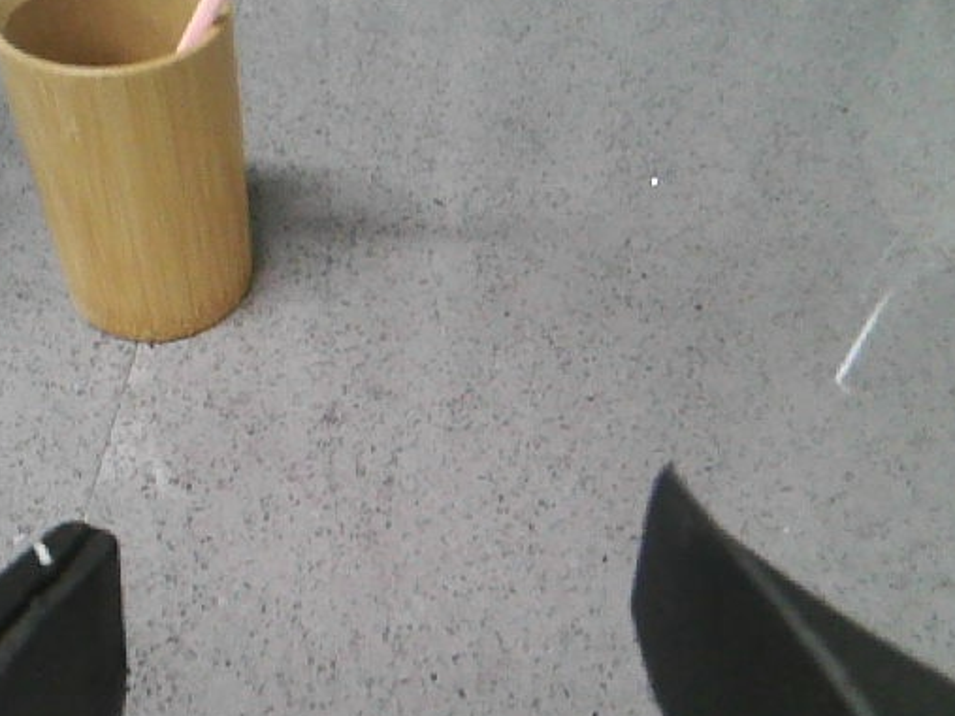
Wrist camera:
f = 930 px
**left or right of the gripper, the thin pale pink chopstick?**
Left

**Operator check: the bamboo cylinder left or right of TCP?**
Left

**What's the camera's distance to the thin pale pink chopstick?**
Around 30.4 cm

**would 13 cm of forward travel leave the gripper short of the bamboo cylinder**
Yes

